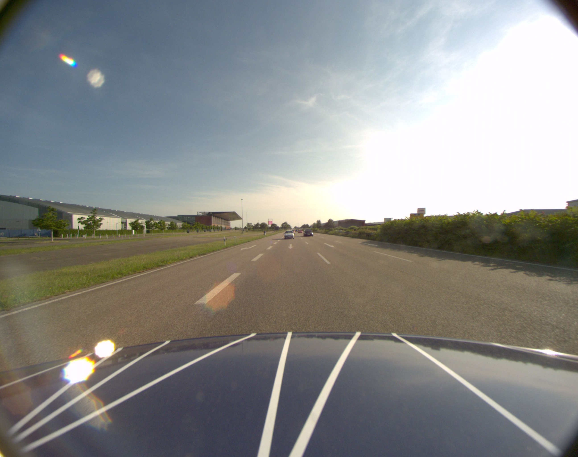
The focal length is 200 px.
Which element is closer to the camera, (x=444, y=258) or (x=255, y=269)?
(x=255, y=269)

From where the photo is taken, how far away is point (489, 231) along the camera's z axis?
1022 cm

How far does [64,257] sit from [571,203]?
72.7 m

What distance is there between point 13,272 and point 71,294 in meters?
15.6

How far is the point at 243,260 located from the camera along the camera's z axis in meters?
11.2

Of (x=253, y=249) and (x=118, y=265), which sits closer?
(x=118, y=265)

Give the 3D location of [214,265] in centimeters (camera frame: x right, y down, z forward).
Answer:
(-376, 173, 1006)

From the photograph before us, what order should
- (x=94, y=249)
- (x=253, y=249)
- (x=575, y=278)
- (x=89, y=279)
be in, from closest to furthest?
1. (x=575, y=278)
2. (x=89, y=279)
3. (x=253, y=249)
4. (x=94, y=249)

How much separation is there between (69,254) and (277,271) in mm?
27679

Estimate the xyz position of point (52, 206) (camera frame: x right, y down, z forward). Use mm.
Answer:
(-42253, -4239, 36154)

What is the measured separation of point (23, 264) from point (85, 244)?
19.5m

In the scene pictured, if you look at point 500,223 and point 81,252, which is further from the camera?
point 81,252

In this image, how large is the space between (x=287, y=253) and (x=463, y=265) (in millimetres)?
9058

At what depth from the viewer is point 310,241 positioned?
2538 cm

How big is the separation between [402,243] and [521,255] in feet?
29.0

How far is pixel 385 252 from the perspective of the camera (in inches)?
510

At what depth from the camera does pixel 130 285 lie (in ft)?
21.9

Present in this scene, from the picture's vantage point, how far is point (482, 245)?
10.3 metres

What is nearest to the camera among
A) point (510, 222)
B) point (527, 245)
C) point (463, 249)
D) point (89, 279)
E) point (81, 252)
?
point (89, 279)

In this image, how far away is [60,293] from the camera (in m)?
5.76

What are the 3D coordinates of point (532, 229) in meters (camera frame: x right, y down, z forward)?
(9.98, -0.05, 8.36)

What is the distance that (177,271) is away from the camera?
8986 mm

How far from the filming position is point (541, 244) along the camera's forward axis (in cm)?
832
